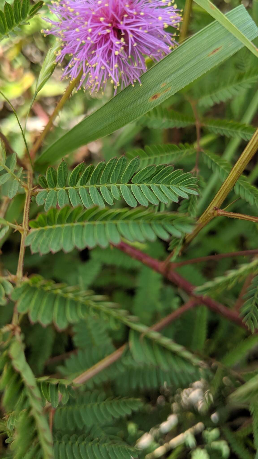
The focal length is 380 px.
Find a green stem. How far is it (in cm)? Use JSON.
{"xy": [55, 113], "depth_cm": 7.4}
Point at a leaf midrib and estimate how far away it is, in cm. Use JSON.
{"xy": [104, 185], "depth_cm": 6.1}
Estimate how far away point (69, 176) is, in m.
0.060
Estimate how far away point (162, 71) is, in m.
0.062
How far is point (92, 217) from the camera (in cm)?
5.7
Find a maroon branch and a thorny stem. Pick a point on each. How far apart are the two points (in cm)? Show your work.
Maroon branch: pixel (180, 282), depth ≈ 8.9 cm
Thorny stem: pixel (123, 348), depth ≈ 7.9 cm
Difference in the image plane ≈ 1.8 cm
Depth difference = 8.9 − 7.9 = 1.0 cm
Distance = √(difference in the image plane² + depth difference²) = √(1.8² + 1.0²) = 2.1 cm
